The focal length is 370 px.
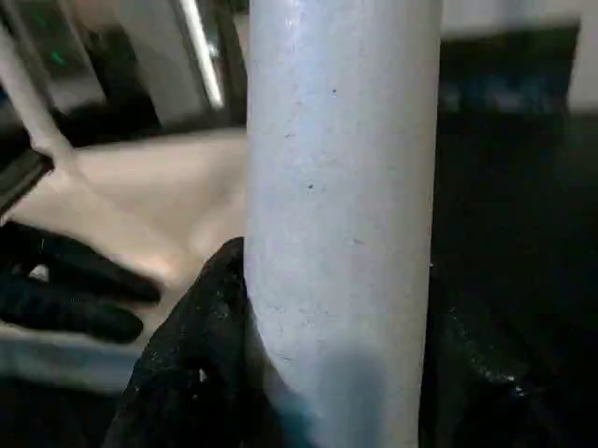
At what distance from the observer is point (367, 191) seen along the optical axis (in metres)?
0.069

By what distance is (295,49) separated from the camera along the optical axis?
0.227 feet

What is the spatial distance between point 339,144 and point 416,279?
3.1cm

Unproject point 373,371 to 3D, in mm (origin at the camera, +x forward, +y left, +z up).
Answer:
(71, -14, -28)

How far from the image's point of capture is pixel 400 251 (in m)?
0.072

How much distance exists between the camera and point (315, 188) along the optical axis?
6.9cm

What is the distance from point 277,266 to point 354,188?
2.1 cm

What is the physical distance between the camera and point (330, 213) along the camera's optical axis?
6.9 cm

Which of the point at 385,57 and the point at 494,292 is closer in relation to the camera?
the point at 385,57

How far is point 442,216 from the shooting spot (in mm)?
347

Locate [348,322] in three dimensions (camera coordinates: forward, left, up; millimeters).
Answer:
(69, -9, -18)

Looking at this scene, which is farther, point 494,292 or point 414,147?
point 494,292

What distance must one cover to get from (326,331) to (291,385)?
13 millimetres

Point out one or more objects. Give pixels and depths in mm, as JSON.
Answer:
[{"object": "white tube leg", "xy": [342, 196], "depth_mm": 68}]

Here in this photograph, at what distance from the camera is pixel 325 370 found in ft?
0.230

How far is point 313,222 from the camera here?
69 millimetres

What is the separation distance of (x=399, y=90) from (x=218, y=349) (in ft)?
0.193
